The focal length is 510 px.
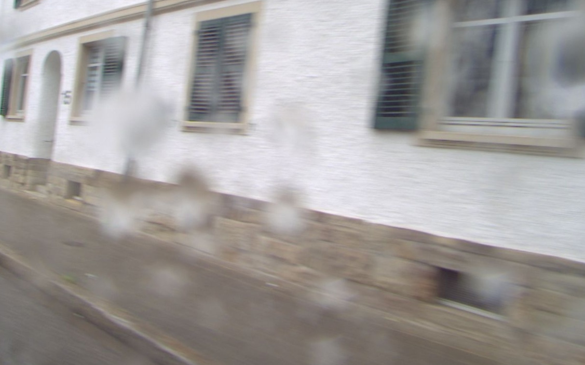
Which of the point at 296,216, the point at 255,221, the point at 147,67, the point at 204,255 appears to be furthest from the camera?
the point at 147,67

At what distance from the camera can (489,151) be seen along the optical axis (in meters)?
5.05

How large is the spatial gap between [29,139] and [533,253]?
1148cm

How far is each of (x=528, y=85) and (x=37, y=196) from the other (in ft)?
34.4

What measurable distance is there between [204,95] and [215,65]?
0.47 meters

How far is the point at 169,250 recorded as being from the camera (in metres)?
7.47

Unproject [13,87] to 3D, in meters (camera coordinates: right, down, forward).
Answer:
(-7.63, -2.51, 13.35)

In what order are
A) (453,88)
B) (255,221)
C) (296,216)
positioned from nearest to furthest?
(453,88) → (296,216) → (255,221)

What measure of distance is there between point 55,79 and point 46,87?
0.31 m

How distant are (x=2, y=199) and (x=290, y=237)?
300 inches

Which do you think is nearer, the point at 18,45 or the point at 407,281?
the point at 407,281

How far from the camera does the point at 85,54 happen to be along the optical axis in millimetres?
10593

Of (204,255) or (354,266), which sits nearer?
(354,266)

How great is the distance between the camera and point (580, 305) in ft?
14.7

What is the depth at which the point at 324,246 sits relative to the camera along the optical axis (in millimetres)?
6060

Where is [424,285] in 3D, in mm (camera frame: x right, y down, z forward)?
(1305, 994, 5271)

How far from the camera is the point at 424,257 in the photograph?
529 centimetres

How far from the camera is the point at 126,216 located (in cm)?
877

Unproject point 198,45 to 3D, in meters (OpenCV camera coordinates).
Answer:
(-1.48, -2.07, 7.88)

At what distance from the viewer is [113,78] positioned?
925 cm

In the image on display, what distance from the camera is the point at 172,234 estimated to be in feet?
26.0

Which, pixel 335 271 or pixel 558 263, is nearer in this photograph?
pixel 558 263

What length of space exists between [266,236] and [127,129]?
394 centimetres
